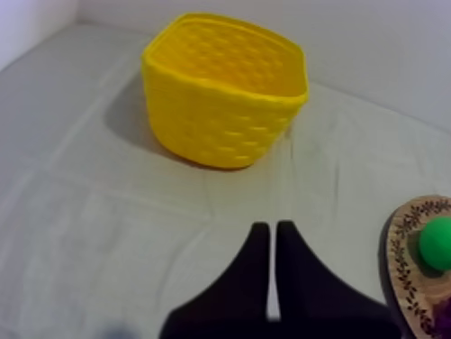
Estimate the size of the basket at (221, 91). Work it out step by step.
True size: about 17.7 cm
Edges: (142, 63), (293, 119)
Apparent size = sqrt((293 - 142)^2 + (119 - 63)^2) = 161 px
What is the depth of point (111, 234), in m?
0.32
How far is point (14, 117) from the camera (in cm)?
37.5
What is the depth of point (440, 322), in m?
0.31
